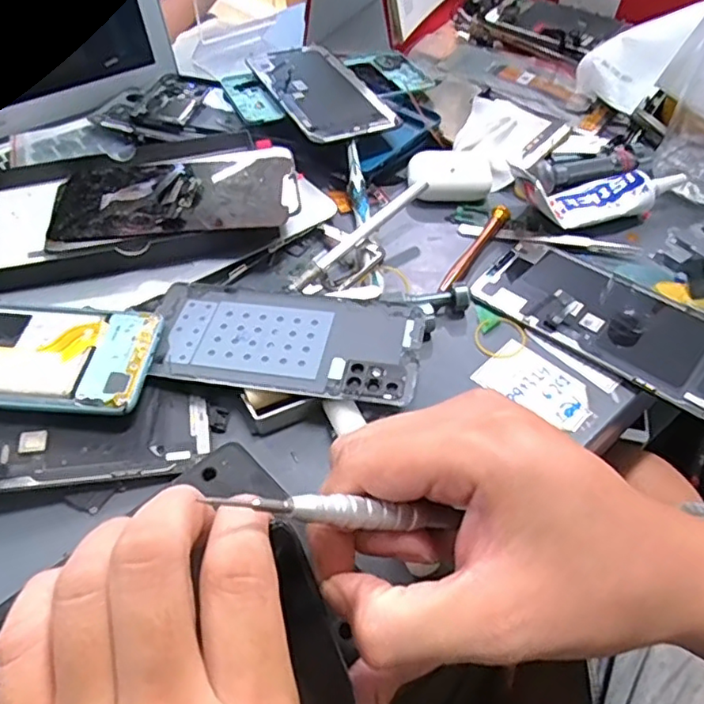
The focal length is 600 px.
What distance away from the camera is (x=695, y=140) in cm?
45.7

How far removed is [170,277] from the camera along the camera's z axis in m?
0.367

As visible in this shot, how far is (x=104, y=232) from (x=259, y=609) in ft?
0.905

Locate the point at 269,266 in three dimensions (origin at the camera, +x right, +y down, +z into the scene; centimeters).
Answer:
(-5.3, -5.5, 38.8)

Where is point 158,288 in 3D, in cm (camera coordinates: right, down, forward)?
(-11.5, -3.8, 35.8)

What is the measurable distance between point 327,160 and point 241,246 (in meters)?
0.112

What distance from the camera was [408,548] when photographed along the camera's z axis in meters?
0.212

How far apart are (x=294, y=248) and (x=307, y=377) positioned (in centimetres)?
12.3

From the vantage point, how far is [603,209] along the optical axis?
40.5cm

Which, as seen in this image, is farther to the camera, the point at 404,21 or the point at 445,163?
the point at 404,21

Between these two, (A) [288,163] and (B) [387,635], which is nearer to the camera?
(B) [387,635]

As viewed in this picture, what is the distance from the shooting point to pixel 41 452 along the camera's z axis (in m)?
0.282

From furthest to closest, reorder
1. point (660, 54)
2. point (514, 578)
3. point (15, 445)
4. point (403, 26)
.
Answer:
point (403, 26), point (660, 54), point (15, 445), point (514, 578)

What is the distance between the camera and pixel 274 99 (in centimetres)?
46.7

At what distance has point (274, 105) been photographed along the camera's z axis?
46.3 centimetres

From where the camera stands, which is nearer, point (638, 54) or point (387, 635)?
point (387, 635)

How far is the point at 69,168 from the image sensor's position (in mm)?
414

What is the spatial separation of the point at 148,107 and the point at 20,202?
130 mm

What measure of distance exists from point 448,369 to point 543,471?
0.152 meters

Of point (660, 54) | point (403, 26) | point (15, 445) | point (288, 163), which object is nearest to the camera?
point (15, 445)

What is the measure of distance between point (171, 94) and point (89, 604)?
427 mm

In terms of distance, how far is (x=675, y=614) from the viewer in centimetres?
19.1

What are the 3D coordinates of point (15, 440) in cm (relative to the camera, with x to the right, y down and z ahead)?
(-15.8, 4.2, 28.3)
